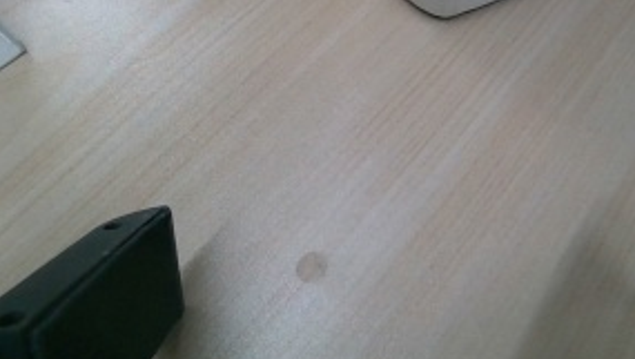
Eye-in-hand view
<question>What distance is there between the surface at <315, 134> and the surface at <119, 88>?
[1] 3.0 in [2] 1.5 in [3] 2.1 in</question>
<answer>[3]</answer>
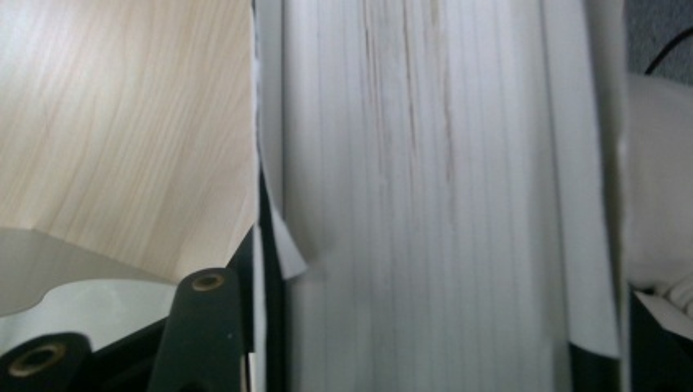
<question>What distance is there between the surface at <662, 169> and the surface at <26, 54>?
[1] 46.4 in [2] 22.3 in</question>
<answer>[2]</answer>
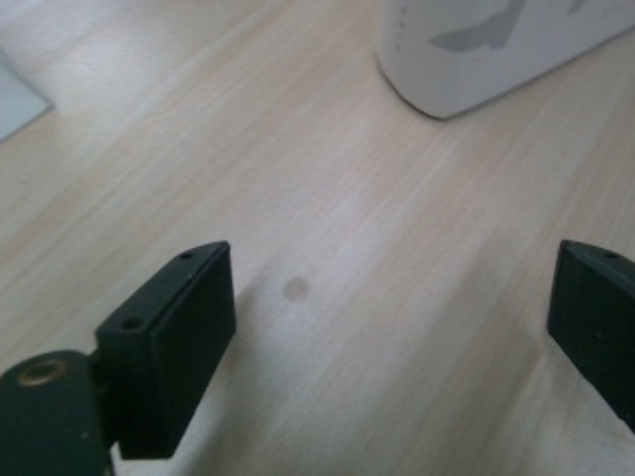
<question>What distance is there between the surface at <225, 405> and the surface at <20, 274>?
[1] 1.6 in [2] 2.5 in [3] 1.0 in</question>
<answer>[2]</answer>
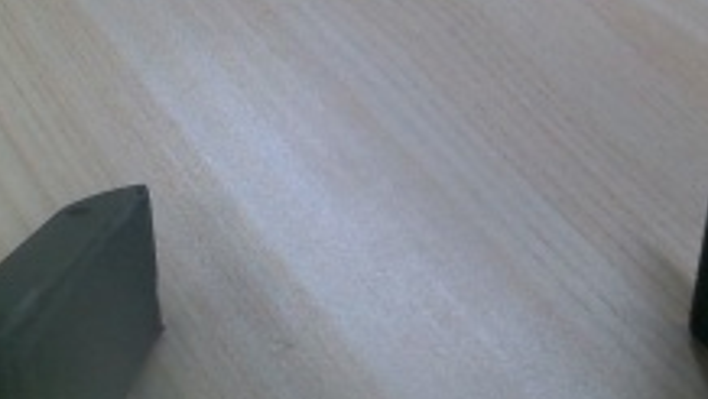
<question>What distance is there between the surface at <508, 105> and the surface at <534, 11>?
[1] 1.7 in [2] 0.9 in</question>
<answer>[2]</answer>
